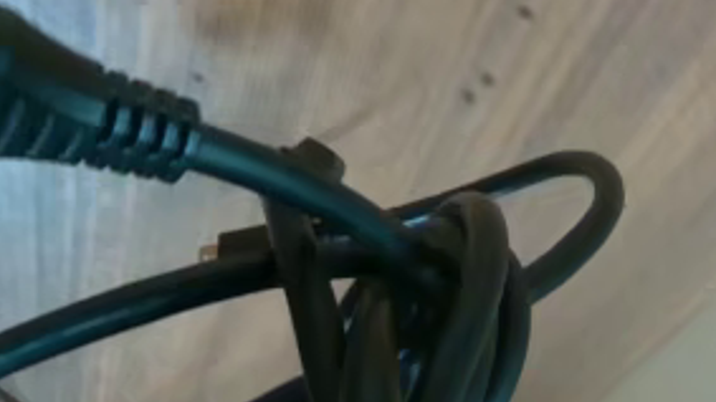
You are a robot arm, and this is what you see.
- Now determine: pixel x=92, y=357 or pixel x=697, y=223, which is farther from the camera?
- Pixel x=697, y=223
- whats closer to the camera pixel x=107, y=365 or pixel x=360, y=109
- Pixel x=360, y=109
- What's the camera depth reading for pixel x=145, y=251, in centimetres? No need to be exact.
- 28 cm
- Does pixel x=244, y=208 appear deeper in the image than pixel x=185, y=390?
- No
